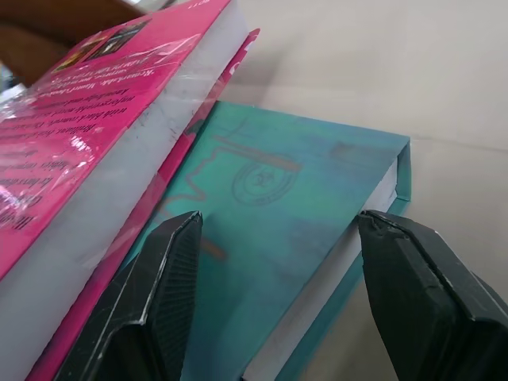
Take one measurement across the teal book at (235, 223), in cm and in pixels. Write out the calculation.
Actual size ≈ 8.0 cm
Endpoints: (170, 185), (351, 291)
Size in the image = √((351 − 170)² + (291 − 185)²) = 210 px
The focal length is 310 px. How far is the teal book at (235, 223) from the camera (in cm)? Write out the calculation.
Depth = focal length × actual size ÷ size in the image = 310 × 8.0 ÷ 210 = 11.8 cm
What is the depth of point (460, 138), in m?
0.117
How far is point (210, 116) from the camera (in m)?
0.152
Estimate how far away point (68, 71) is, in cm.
20.6
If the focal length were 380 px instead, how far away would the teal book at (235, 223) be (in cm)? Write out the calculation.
Depth = focal length × actual size ÷ size in the image = 380 × 8.0 ÷ 210 = 14.5 cm
